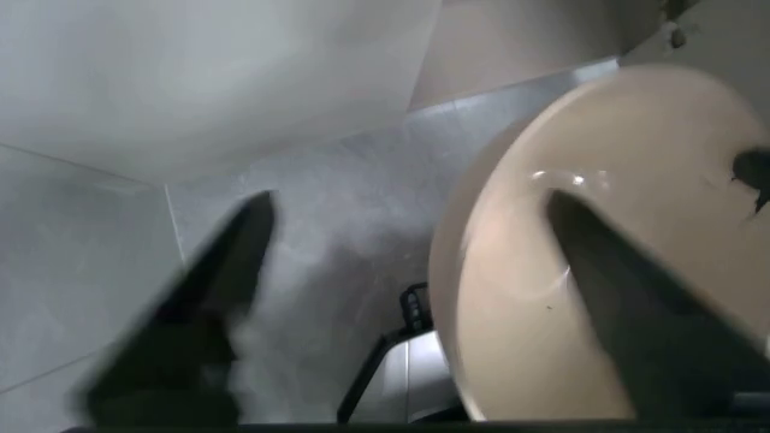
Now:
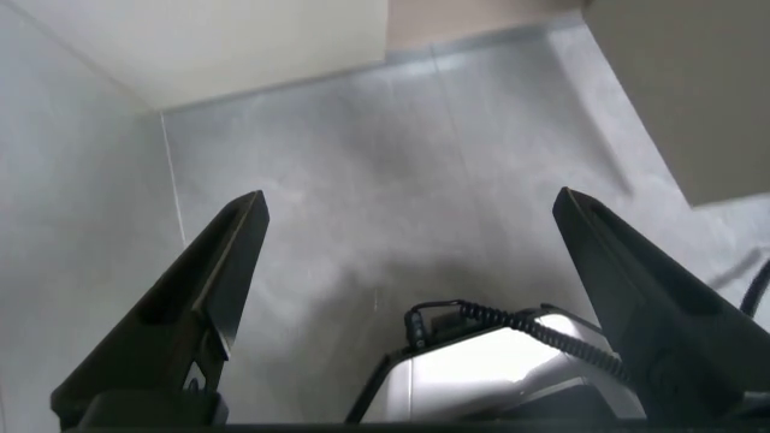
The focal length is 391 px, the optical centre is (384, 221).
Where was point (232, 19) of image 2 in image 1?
[238, 114]
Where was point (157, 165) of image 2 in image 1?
[159, 241]
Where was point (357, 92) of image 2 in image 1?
[371, 141]
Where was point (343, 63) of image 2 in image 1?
[357, 124]
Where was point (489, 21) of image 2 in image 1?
[517, 70]
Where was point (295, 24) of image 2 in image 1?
[307, 107]
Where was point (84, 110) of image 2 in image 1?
[78, 219]
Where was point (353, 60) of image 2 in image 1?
[368, 121]
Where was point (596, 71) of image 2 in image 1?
hidden
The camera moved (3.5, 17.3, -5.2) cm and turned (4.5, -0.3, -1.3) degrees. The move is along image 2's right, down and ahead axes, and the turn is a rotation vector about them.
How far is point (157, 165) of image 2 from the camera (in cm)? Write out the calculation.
Match in image 1: (159, 241)
Lens distortion: small
Without the rotation = (159, 241) rotated by (-4.5, 0.3, 1.3) degrees = (159, 267)
Disparity in y = 267 - 165 = 102 px
Pixels from centre = 267 - 221 = 46 px
Depth = (focal length * move down - pixels from centre * move ahead) / disparity = (391 * 17.3 - 46 * (-5.2)) / 102 = (6764.3 - (-239.2)) / 102 = 7003.5 / 102 = 68.7 cm
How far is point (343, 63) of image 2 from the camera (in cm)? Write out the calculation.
Match in image 1: (357, 124)
Lens distortion: small
Without the rotation = (357, 124) rotated by (-4.5, 0.3, 1.3) degrees = (361, 156)
Disparity in y = 156 - 63 = 93 px
Pixels from centre = 156 - 221 = -65 px
Depth = (focal length * move down - pixels from centre * move ahead) / disparity = (391 * 17.3 - (-65) * (-5.2)) / 93 = (6764.3 - 338) / 93 = 6426.3 / 93 = 69.1 cm
